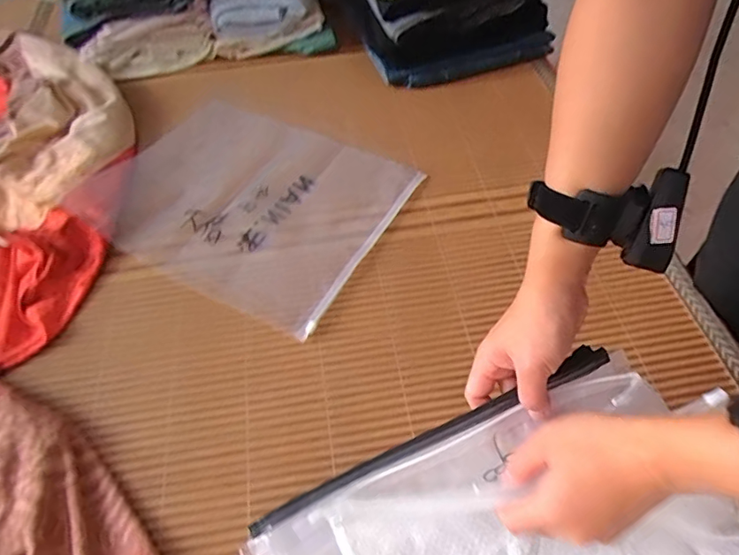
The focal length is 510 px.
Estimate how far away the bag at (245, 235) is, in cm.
66.3
